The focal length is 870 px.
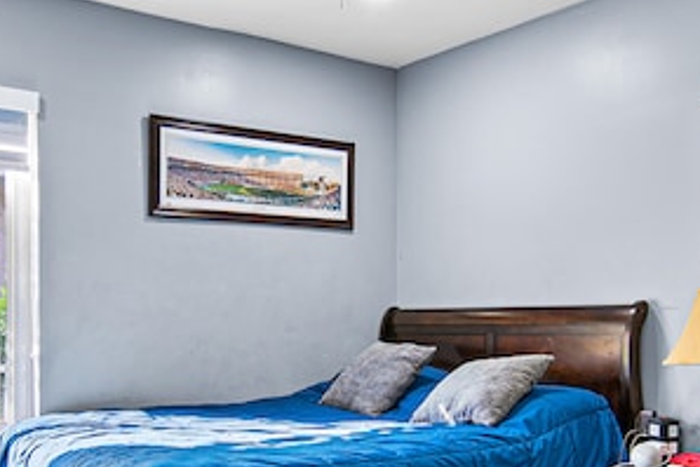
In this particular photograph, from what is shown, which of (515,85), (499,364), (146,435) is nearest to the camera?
(146,435)

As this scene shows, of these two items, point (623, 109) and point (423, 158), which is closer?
point (623, 109)

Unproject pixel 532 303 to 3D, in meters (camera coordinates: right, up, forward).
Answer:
(0.81, -0.32, 3.91)

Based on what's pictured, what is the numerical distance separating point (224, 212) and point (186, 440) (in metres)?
1.49

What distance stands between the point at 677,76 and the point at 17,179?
265 cm

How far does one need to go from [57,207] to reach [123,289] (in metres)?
0.44

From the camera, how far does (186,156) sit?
155 inches

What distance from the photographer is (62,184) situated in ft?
11.7

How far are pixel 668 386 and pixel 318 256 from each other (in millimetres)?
1750

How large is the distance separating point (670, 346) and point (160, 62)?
245cm

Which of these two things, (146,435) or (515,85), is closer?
(146,435)

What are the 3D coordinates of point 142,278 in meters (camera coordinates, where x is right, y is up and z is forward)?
(-0.90, -0.20, 3.75)

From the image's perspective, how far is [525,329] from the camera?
12.6 ft

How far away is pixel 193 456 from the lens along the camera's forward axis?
2401 millimetres

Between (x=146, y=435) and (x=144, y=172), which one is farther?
(x=144, y=172)

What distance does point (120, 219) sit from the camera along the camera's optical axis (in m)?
3.72

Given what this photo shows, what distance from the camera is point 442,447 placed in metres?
2.77

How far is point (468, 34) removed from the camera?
4211 mm

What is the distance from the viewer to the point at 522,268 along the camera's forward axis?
3968 mm

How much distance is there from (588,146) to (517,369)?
1049 mm

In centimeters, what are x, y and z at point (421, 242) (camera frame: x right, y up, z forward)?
(37, -6, 451)

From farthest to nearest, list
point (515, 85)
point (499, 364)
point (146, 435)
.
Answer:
point (515, 85) → point (499, 364) → point (146, 435)

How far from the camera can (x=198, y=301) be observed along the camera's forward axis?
3.91 m
